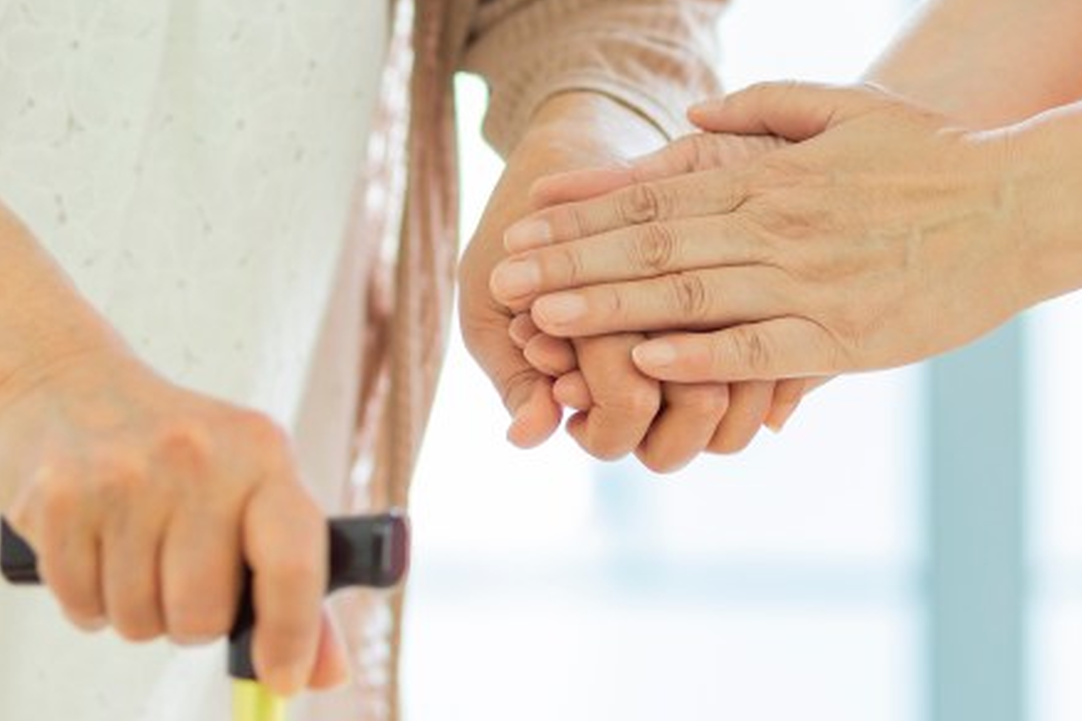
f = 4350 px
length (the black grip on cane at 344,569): 0.4 ft
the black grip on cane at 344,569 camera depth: 4.6 ft
